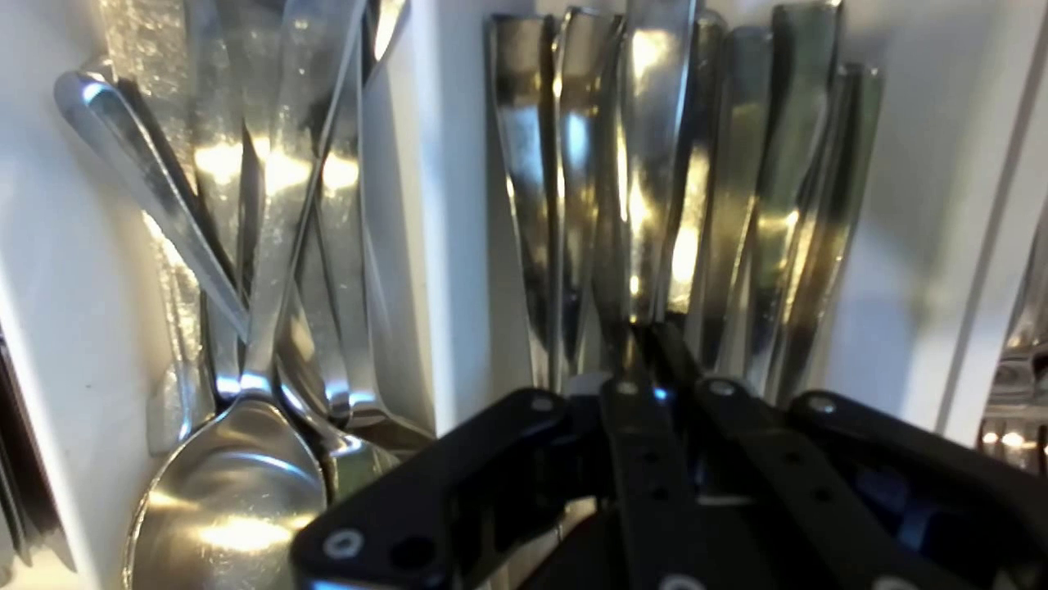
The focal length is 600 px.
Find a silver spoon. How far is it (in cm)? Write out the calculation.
Location: (747, 43)
Edge pixels: (711, 197), (754, 201)
Size in pixels = sqrt((754 - 711)^2 + (201 - 197)^2) = 43 px
Real size ≈ 1.2 cm
Distance = focal length * real size / size in pixels = 600 * 1.2 / 43 = 16.7 cm
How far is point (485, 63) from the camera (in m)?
0.16
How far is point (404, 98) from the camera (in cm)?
17.2
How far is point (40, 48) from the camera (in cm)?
15.8
